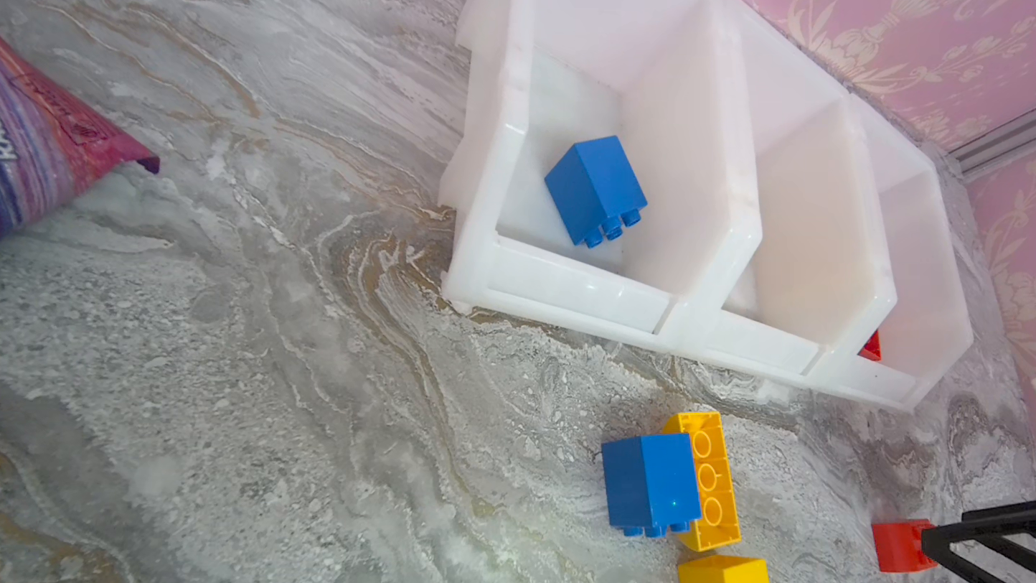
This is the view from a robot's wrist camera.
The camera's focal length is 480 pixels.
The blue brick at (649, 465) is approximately 43 millimeters in width.
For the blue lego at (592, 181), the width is 43 millimeters.
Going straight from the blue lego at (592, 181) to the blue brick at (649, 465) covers 131 millimeters.
